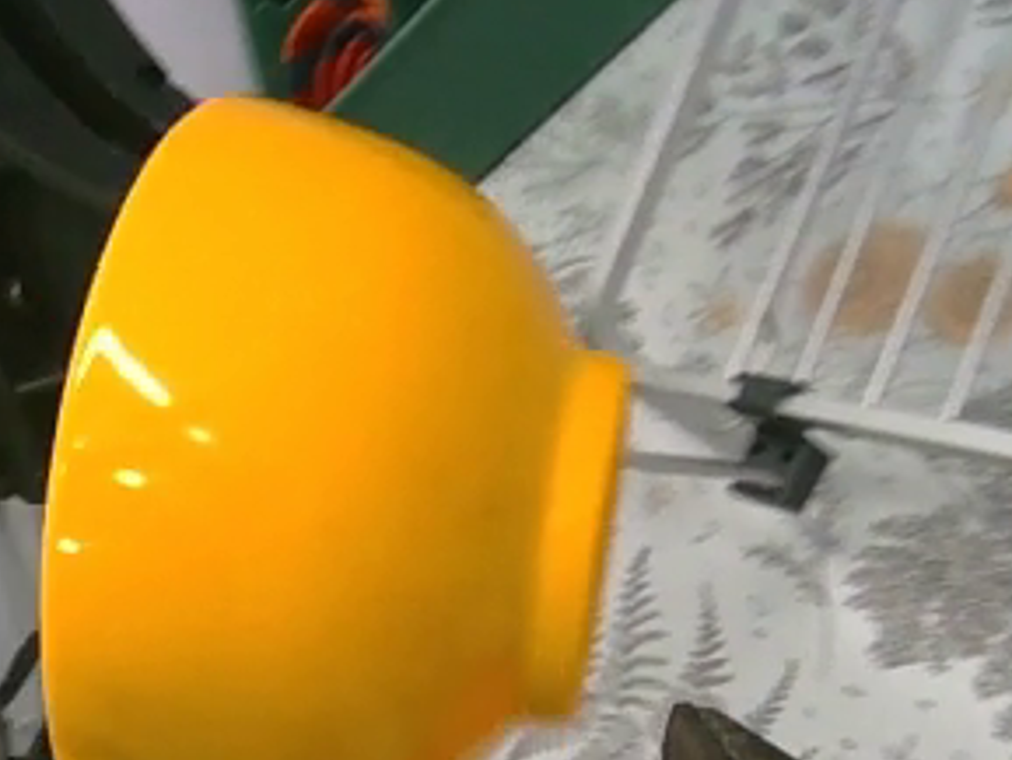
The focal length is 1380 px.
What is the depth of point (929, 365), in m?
0.409
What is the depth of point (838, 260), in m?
0.444
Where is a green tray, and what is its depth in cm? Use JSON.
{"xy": [513, 12], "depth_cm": 52.3}
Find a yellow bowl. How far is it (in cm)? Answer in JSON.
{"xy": [330, 485], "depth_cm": 15.3}
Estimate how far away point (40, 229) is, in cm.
23.8
